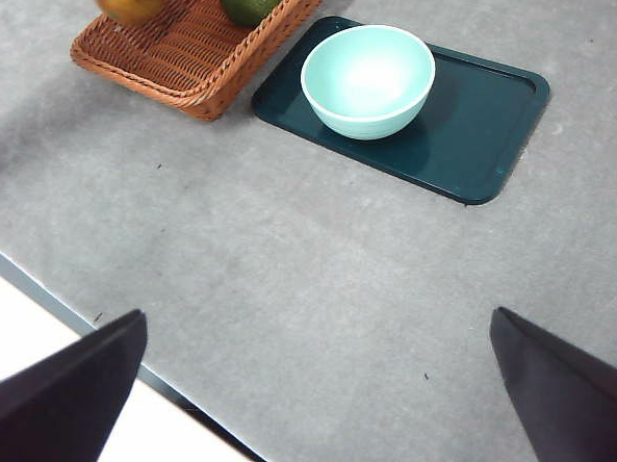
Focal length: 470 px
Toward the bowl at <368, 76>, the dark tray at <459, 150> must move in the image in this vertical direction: up.
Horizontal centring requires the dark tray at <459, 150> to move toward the left.
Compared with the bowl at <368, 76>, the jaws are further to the left in the image.
